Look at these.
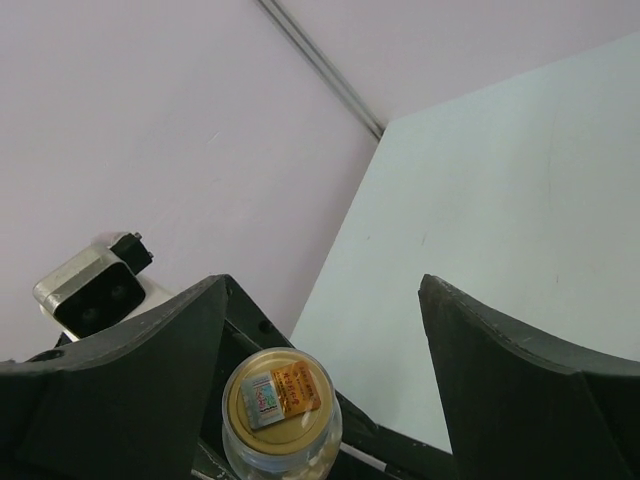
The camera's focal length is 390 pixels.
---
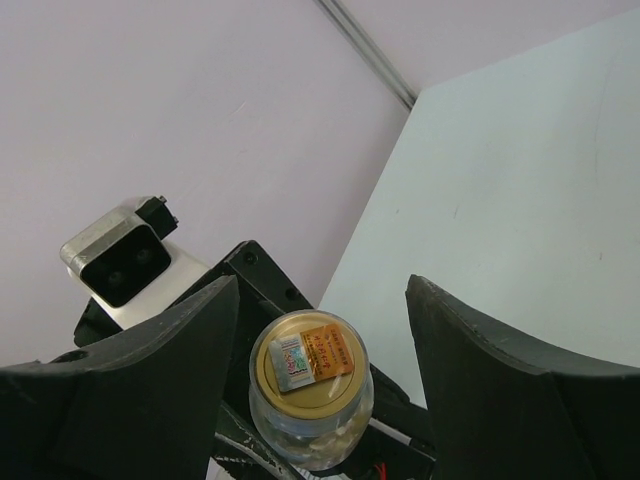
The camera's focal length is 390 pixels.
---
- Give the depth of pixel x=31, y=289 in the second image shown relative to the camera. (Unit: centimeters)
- About 55.8cm
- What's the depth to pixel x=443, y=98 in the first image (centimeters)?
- About 89.7cm
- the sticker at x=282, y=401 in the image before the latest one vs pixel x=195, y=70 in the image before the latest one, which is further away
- Pixel x=195, y=70 in the image before the latest one
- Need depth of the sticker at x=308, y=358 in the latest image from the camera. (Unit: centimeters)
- About 13.2cm
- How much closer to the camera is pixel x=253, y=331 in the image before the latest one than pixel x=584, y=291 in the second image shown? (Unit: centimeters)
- 21.4cm
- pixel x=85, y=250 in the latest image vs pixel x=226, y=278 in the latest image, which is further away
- Pixel x=85, y=250 in the latest image
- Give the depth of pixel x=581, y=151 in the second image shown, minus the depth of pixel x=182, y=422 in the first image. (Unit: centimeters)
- 44.3cm
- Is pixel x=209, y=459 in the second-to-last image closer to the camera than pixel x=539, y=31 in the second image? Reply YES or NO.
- YES
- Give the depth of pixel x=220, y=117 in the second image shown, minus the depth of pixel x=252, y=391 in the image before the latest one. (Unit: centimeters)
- 59.3cm
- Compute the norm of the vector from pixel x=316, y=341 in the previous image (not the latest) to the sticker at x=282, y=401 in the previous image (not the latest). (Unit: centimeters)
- About 61.1cm
